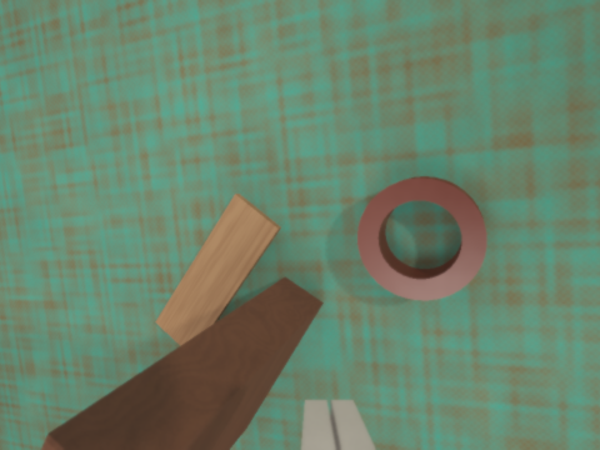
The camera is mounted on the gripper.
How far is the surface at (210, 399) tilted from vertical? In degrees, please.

0 deg

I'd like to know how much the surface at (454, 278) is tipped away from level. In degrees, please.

0 deg

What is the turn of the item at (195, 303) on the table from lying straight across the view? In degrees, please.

55 deg

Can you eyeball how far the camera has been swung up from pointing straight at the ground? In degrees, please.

21 deg

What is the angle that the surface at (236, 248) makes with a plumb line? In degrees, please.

90 deg

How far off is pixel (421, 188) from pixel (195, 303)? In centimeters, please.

13.3 centimeters

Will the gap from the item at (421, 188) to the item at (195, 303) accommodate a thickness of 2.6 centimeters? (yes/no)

yes

